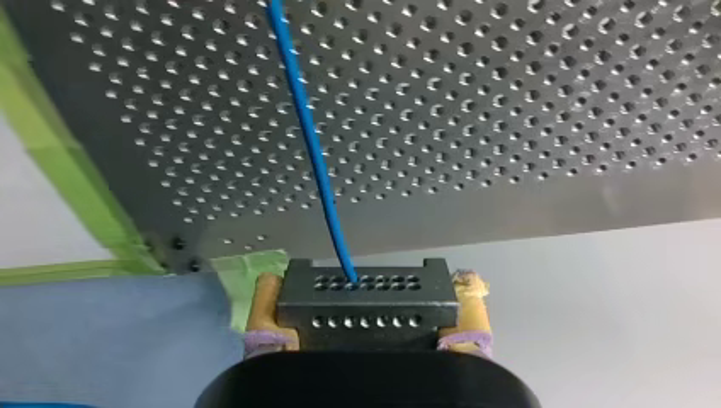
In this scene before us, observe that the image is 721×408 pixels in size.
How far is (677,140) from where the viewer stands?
0.350 meters

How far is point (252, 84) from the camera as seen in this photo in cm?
33.4

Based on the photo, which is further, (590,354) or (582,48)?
(590,354)

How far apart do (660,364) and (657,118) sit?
38.6cm

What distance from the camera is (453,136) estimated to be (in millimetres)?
354

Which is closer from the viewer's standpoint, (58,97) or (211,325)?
(58,97)

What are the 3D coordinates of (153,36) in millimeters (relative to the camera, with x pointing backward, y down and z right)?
(-312, -110, -126)

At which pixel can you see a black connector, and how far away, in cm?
(364, 294), 11.6 cm

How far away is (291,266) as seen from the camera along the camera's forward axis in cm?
12.8

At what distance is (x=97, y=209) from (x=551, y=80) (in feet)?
1.173

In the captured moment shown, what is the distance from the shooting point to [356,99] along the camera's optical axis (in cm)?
33.6

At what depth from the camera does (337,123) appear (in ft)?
1.149

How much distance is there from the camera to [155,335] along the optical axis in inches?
21.92

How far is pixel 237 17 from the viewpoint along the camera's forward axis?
0.302 meters

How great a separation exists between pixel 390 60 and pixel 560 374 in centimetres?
45.9

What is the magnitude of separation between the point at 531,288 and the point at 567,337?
0.103 metres

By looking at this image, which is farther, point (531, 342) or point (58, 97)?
point (531, 342)

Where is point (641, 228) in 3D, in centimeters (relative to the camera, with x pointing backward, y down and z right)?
(-42.4, 0.8, 23.0)
